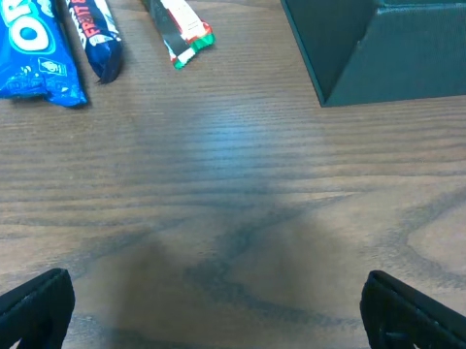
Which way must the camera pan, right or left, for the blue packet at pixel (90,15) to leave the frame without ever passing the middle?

Right.

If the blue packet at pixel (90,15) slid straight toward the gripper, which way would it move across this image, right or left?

Right.

